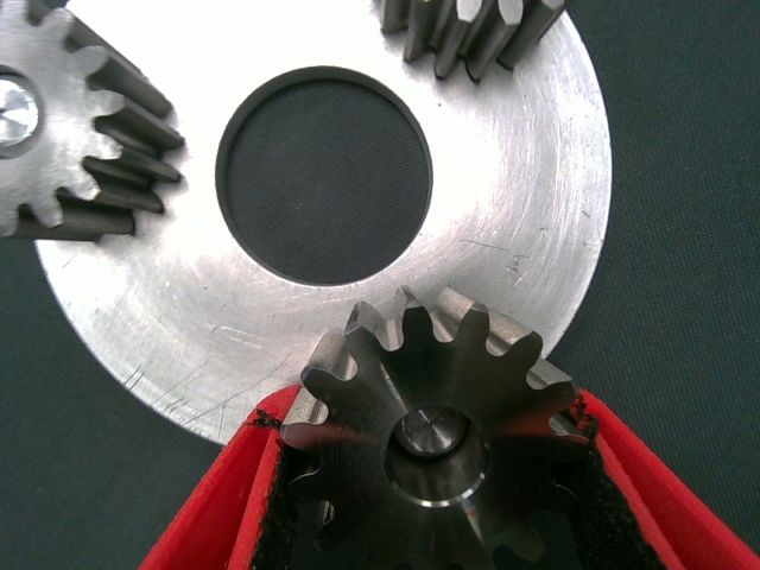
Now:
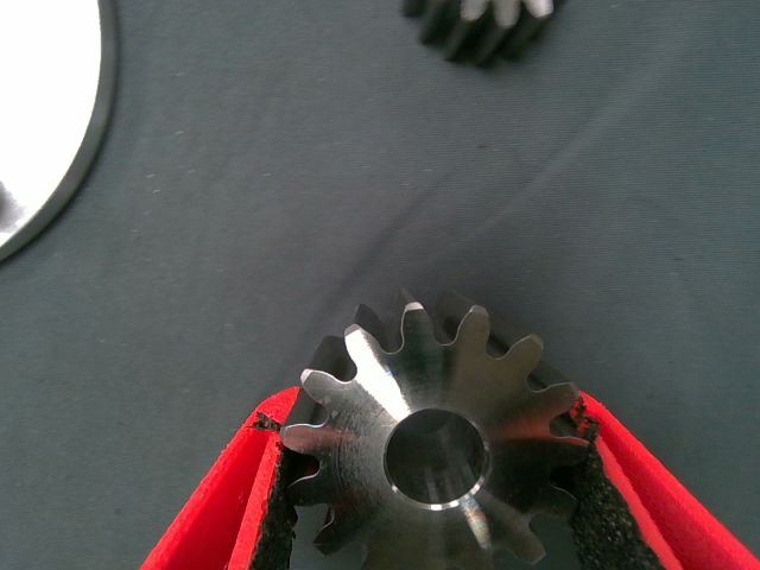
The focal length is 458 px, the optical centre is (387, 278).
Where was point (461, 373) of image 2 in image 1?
moved
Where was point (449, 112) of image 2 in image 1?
out of view
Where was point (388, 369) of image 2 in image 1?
moved
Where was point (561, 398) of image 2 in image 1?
on the gripper
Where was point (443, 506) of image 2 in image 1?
moved
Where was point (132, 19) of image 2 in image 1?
[604, 251]
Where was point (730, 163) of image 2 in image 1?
out of view
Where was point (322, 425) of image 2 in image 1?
moved
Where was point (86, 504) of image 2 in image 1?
out of view
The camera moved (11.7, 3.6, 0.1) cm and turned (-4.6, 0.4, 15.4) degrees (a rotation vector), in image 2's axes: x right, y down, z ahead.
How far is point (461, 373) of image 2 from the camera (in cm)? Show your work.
Same point in image 1: it moved, so can't triangulate
Depth by eye: about 7.2 cm
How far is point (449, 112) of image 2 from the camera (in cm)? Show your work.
Same point in image 1: out of view, so can't triangulate
Depth by eye: about 12.7 cm
